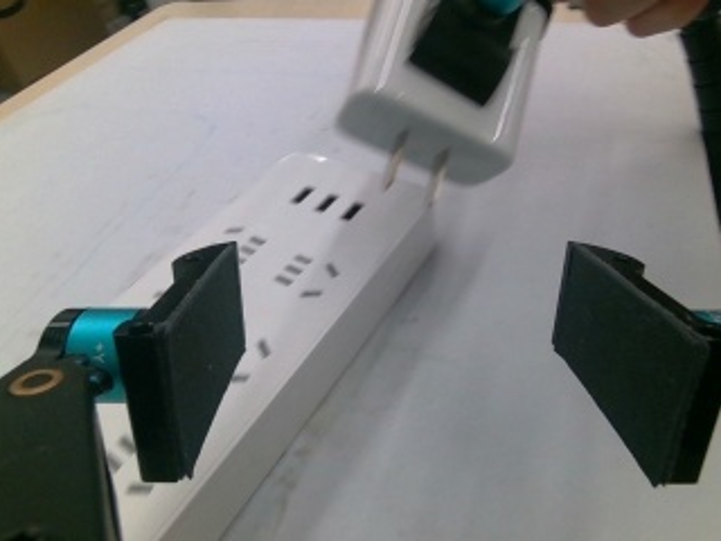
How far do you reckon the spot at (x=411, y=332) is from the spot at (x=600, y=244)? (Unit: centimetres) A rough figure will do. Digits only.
10
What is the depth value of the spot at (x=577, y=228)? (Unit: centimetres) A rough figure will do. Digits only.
24
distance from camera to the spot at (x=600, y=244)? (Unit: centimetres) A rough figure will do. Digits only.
23
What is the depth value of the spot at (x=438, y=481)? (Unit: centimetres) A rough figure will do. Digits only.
16
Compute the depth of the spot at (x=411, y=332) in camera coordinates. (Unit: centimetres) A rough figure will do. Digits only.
21
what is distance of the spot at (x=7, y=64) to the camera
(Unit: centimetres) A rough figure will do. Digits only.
223
